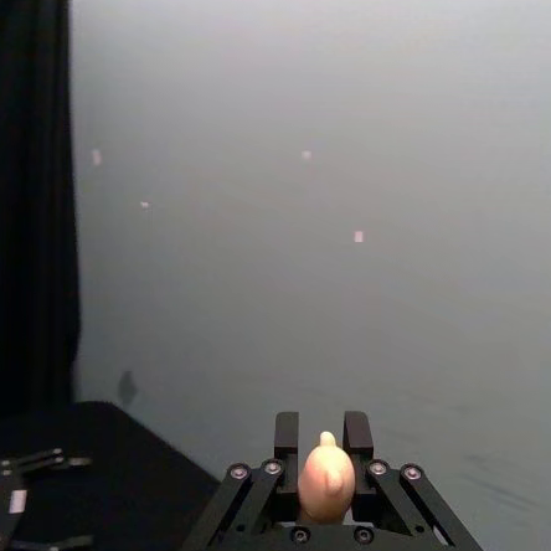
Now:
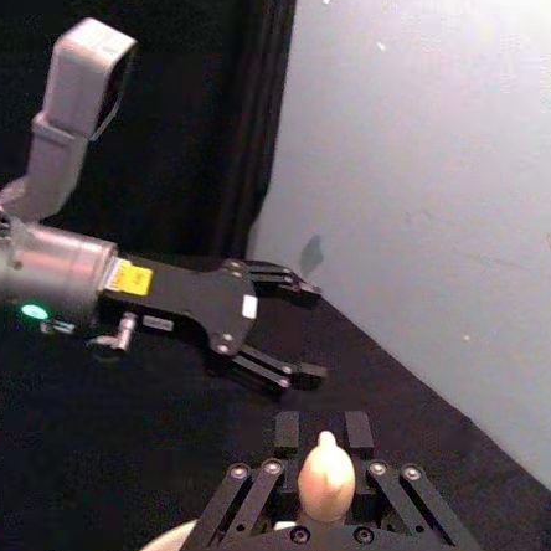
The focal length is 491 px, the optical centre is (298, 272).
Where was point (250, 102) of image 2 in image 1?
[44, 256]
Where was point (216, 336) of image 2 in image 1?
out of view
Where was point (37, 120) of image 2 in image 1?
out of view
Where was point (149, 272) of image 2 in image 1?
out of view
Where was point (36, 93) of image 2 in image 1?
out of view
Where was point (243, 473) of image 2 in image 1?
on the gripper
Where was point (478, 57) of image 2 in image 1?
[211, 218]
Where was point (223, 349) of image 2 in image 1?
out of view
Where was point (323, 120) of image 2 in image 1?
[114, 266]
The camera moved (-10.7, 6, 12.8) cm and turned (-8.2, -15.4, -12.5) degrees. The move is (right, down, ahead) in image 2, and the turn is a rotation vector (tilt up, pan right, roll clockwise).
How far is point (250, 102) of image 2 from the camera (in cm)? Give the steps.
Same point in image 1: (44, 256)
Lens distortion: small
Without the rotation = (44, 256) rotated by (8.2, 15.4, 12.5) degrees = (206, 152)
Parallax in y = 152 - 102 = 50 px
Pixels from centre = 152 - 272 = -120 px
Depth = (focal length * move down - pixels from centre * move ahead) / parallax = (491 * 6 - (-120) * 12.8) / 50 = (2946 - (-1536)) / 50 = 4482 / 50 = 89.6 cm
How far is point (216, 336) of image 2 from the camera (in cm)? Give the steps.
Same point in image 1: out of view, so can't triangulate
Depth ~ 29.9 cm
